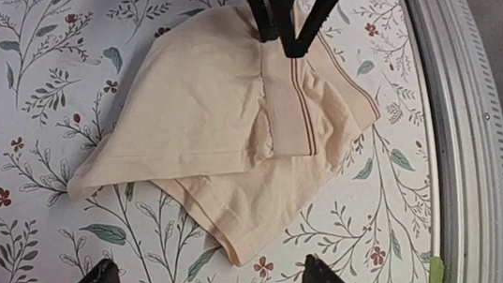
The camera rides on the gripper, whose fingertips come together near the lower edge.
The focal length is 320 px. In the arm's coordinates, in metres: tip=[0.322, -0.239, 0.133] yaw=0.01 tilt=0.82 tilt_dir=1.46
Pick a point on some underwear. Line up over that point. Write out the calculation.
Underwear: at (239, 127)
Going straight down, the gripper lands at: (189, 252)
Error right in the picture ~ 0.036 m
Error up in the picture ~ 0.093 m
Picture right, in the arm's axes = (cos(yaw), sin(yaw)) = (cos(0.01), sin(0.01)) = (1.000, 0.010)
Picture up, in the arm's axes = (-sin(yaw), cos(yaw)) = (-0.010, 1.000)
Move = error right * picture right + error up * picture up = 0.036 * (1.000, 0.010) + 0.093 * (-0.010, 1.000) = (0.035, 0.093) m
Target = tip + move = (0.322, -0.239) + (0.035, 0.093) = (0.357, -0.146) m
Distance to move = sqrt(0.035**2 + 0.093**2) = 0.099 m
Lined up before moving (within 0.02 m)? 0.099 >= 0.02, so no
